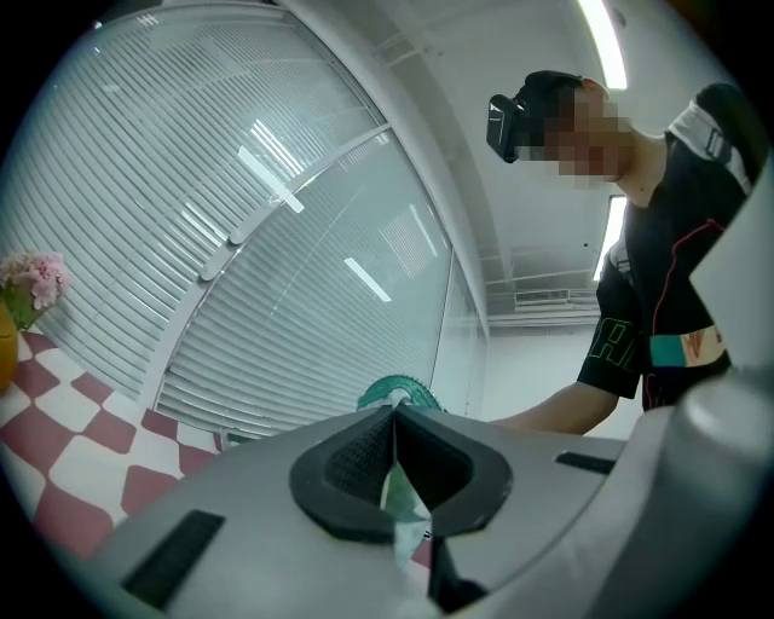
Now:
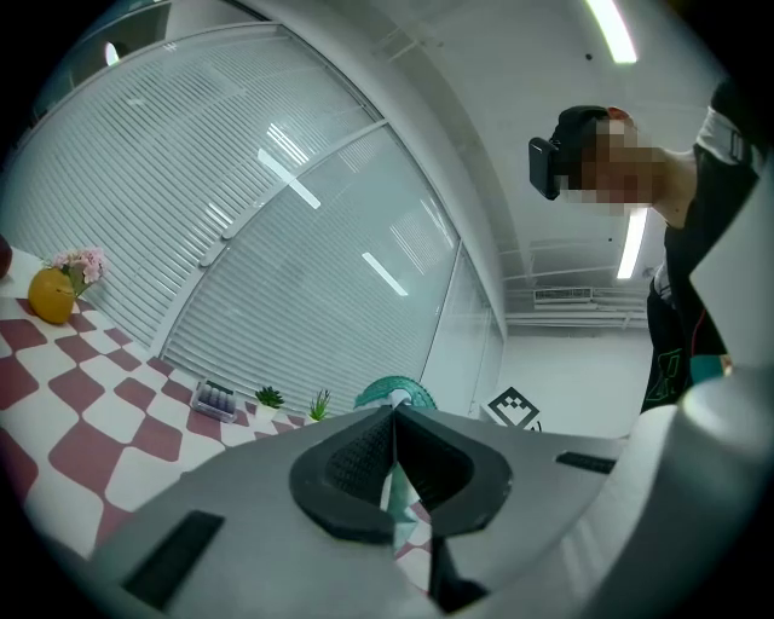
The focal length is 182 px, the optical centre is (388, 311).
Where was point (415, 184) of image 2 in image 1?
[414, 192]
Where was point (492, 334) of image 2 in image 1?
[478, 336]
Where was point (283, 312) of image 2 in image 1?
[302, 334]
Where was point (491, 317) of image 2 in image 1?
[477, 320]
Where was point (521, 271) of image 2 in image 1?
[502, 276]
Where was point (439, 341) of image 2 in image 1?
[440, 348]
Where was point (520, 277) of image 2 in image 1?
[501, 281]
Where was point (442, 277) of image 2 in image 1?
[439, 285]
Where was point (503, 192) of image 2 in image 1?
[487, 201]
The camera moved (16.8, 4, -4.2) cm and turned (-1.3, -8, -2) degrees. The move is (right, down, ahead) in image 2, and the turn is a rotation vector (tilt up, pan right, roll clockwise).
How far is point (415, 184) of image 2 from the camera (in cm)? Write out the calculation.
Same point in image 1: (414, 192)
Lens distortion: too large to triangulate
Depth by eye ≈ 104.4 cm
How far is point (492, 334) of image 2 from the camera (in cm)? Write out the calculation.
Same point in image 1: (478, 336)
Lens distortion: too large to triangulate
Depth by eye ≈ 217.0 cm
